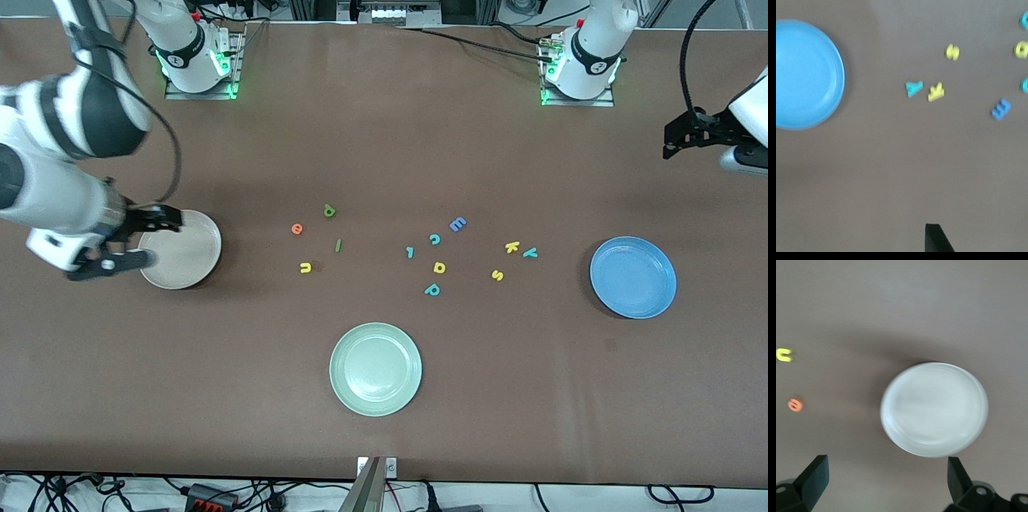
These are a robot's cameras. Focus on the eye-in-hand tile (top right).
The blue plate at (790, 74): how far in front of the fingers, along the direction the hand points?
Roughly 39.3 cm ahead of the tips.
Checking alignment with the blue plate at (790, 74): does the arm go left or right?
left
